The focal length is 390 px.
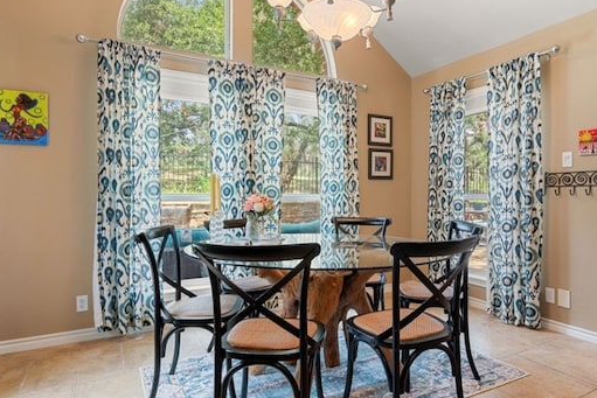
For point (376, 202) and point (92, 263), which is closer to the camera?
point (92, 263)

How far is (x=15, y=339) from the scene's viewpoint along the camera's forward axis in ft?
9.30

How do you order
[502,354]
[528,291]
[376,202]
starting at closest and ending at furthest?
[502,354], [528,291], [376,202]

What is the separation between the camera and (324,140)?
3.90 m

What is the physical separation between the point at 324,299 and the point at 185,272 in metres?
1.87

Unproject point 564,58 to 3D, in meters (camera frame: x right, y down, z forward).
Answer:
(2.12, -1.12, 2.97)

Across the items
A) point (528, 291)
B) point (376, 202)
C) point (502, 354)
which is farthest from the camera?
point (376, 202)

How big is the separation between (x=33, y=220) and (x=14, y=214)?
11 centimetres

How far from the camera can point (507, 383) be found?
2.20 meters

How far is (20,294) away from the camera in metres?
2.86

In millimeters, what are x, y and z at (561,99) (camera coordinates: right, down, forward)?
(2111, -798, 2999)

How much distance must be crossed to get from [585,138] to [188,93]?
3219 mm

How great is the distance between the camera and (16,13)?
2.81m

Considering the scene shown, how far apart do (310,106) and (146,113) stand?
1578 mm

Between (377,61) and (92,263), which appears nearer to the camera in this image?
(92,263)

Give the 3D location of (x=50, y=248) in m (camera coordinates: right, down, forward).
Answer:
(-1.79, 0.35, 2.94)

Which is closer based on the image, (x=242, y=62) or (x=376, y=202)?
(x=242, y=62)

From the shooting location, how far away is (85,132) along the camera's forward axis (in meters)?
3.03

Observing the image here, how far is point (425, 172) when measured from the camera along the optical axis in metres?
4.24

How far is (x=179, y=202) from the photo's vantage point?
11.3ft

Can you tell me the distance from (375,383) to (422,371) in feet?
1.13

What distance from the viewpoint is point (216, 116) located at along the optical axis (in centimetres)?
336

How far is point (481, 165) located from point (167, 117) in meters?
2.97
